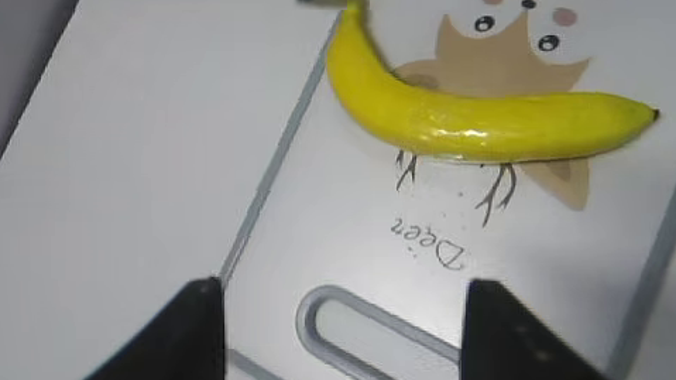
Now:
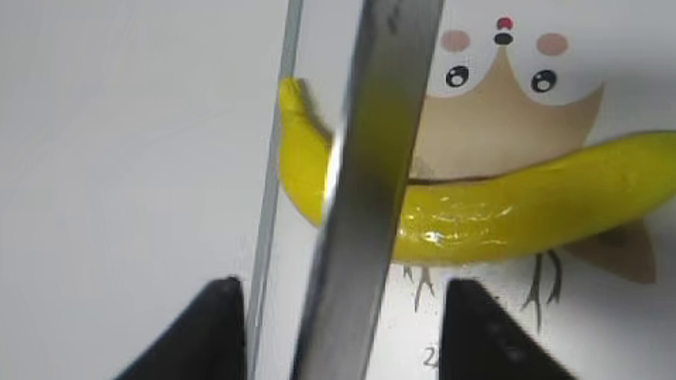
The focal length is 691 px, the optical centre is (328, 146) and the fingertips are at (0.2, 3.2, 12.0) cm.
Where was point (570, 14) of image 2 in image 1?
out of view
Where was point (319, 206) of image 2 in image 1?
[351, 92]
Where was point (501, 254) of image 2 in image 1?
[474, 155]
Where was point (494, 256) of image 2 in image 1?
[468, 155]
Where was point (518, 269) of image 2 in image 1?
[483, 177]
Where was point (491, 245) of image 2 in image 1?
[469, 145]
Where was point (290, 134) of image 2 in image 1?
[343, 32]
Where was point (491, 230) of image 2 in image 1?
[471, 134]
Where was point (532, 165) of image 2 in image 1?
[517, 96]
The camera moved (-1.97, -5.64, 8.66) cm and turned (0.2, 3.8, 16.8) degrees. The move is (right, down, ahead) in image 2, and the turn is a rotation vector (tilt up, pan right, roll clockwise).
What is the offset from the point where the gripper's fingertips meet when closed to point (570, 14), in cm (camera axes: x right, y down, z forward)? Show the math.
In image 1: out of view, so can't triangulate
Depth by eye: about 30.8 cm
Right of the camera = (x - centre x) * depth / focal length = (570 - 328) * 30.8 / 691 = 10.8 cm
Down from the camera = (y - centre y) * depth / focal length = (14 - 146) * 30.8 / 691 = -5.9 cm
Offset = (right, down, depth) - fingertips = (10.8, -5.9, 30.8) - (0.2, 3.2, 12.0) = (10.6, -9.1, 18.8) cm
Between the fingers? no
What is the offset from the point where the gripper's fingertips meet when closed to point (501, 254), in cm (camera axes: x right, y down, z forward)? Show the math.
In image 1: (474, 155)
Lens distortion: small
Corrected for the turn = (474, 155) rotated by (-0.2, -3.8, -16.8) degrees = (424, 122)
Parallax in y = 122 - 254 = -132 px
Pixels from centre = 122 - 146 = -24 px
Depth = (focal length * move down - pixels from centre * move ahead) / parallax = (691 * (-5.64) - (-24) * 8.66) / (-132) = (-3897.24 - (-207.84)) / (-132) = -3689.4 / (-132) = 27.9 cm
Right of the camera = (x - centre x) * depth / focal length = (501 - 328) * 27.9 / 691 = 7.0 cm
Down from the camera = (y - centre y) * depth / focal length = (254 - 146) * 27.9 / 691 = 4.4 cm
Offset = (right, down, depth) - fingertips = (7.0, 4.4, 27.9) - (0.2, 3.2, 12.0) = (6.8, 1.2, 15.9) cm
Between the fingers? no
